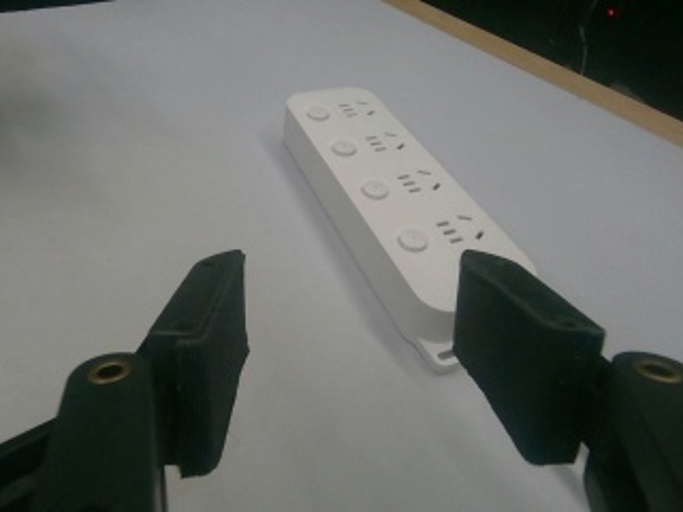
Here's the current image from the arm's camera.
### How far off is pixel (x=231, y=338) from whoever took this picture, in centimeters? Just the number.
8.3

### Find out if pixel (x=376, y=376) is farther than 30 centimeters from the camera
No

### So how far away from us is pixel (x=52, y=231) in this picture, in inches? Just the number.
9.8

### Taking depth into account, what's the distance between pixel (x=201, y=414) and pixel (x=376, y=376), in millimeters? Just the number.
157

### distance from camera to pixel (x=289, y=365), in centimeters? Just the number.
21.4

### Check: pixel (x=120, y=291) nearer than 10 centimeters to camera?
No

